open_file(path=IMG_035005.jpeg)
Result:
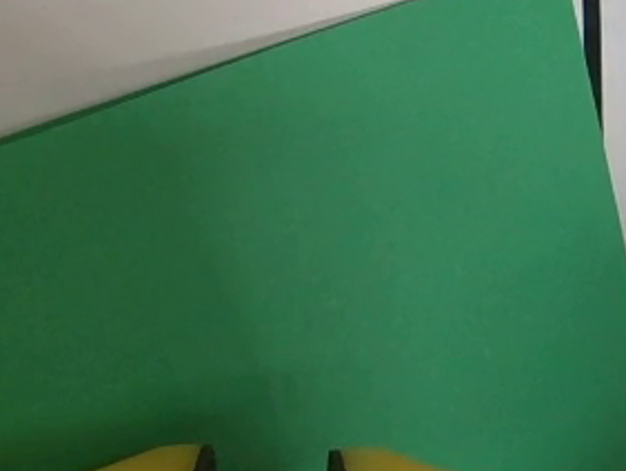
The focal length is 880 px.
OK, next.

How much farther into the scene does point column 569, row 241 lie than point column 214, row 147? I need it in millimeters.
35 mm more distance.
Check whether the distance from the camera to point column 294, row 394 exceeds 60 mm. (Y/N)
Y
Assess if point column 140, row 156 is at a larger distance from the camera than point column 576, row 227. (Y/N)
N
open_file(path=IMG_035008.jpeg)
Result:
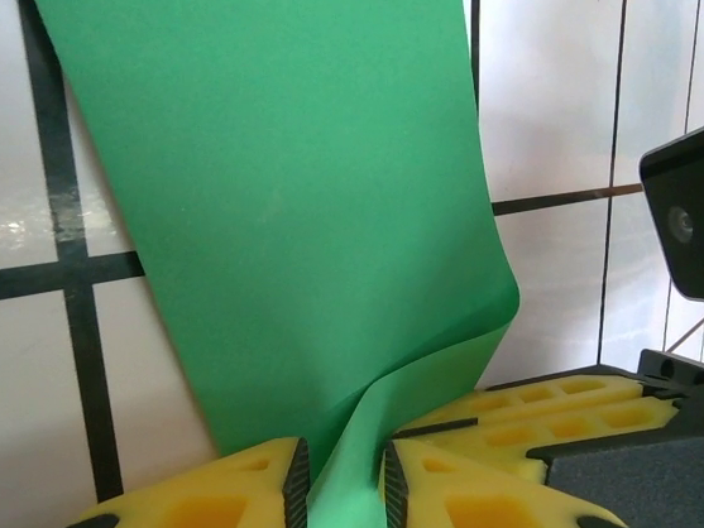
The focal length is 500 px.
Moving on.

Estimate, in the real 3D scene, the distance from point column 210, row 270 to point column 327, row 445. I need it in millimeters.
Looks like 48 mm.
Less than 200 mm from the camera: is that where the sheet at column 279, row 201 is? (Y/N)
Y
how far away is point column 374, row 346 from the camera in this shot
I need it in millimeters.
Somewhere near 114 mm.
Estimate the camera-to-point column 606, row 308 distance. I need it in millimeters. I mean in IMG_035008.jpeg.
217 mm or so.
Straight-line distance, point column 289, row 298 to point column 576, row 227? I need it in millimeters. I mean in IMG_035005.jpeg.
About 50 mm, straight-line.
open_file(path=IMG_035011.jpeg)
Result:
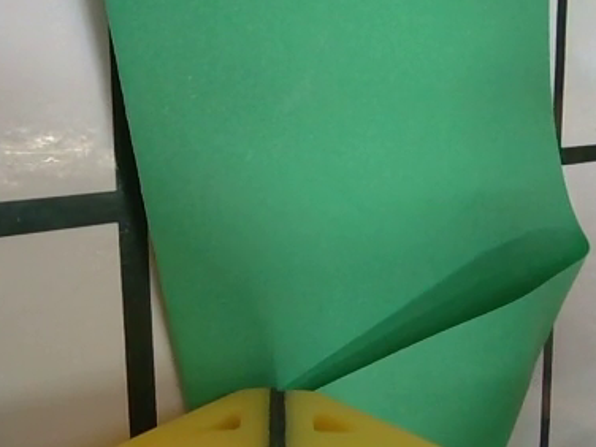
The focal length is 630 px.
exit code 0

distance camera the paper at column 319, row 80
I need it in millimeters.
It's about 95 mm away.
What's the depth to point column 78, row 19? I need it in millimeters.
72 mm from the camera.
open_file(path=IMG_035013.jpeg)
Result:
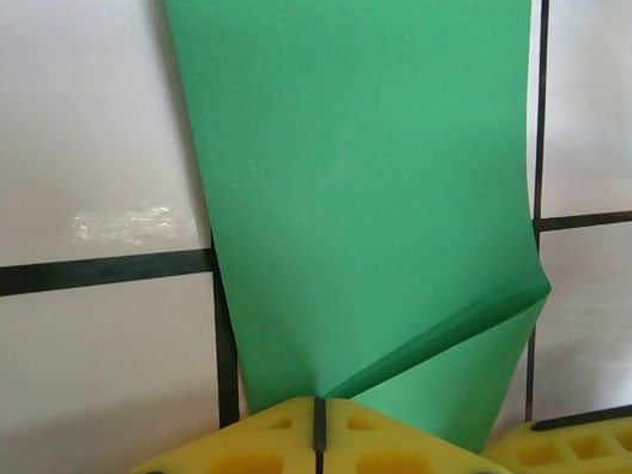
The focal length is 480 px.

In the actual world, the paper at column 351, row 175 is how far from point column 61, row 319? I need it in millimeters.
Straight line: 57 mm.
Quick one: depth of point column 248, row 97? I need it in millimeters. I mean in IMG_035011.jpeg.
88 mm, roughly.
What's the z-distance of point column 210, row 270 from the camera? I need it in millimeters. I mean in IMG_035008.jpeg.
About 84 mm.
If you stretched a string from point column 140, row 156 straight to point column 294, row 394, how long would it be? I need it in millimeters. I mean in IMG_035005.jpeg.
They're about 34 mm apart.
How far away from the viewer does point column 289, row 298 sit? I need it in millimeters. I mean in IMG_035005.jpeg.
101 mm from the camera.
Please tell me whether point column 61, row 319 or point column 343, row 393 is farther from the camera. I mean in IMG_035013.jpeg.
Point column 343, row 393 is further.
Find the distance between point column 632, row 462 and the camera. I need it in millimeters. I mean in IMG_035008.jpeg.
Maybe 90 mm.
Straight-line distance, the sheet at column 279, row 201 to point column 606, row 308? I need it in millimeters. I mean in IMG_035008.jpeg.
About 177 mm.
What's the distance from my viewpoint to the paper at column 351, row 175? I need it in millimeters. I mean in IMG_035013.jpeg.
I'd estimate 95 mm.
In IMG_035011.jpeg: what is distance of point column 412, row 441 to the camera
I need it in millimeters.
Point column 412, row 441 sits about 76 mm away.
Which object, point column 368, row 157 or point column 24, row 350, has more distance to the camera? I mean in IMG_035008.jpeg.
My answer is point column 368, row 157.
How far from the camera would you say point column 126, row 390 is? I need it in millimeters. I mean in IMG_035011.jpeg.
82 mm.
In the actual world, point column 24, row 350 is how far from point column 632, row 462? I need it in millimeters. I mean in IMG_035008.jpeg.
I'd say 101 mm.
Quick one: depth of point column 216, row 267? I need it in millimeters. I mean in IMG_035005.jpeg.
Somewhere near 95 mm.
